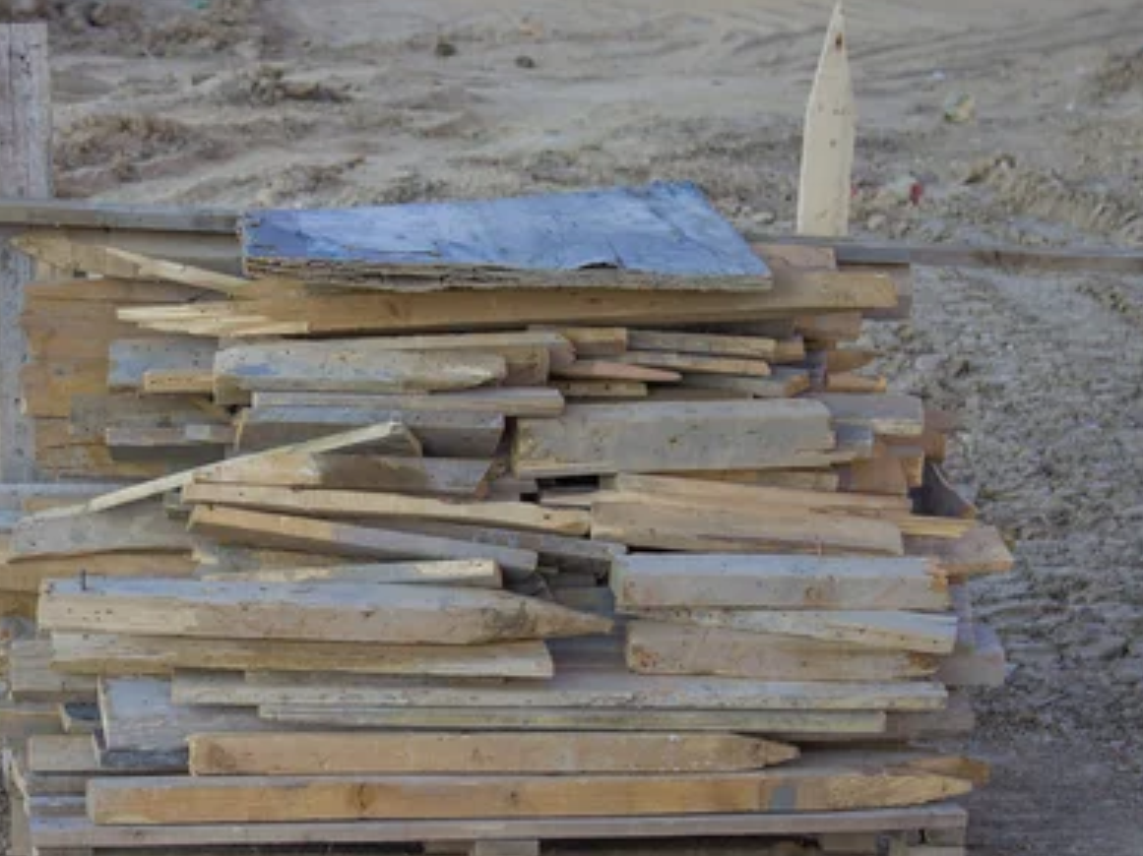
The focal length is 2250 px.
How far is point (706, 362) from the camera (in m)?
6.211
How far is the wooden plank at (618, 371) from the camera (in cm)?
614.8
